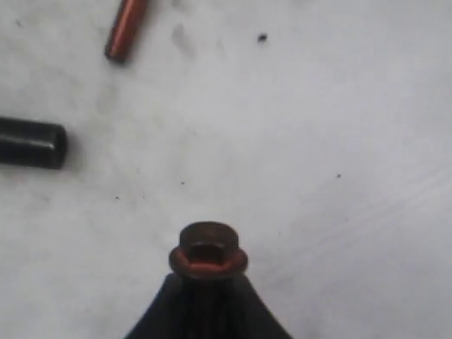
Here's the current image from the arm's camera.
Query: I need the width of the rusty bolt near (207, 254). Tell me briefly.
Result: Something like 1.9cm.
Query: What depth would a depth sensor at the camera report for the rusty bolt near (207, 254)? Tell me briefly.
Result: Estimated at 10.9cm.
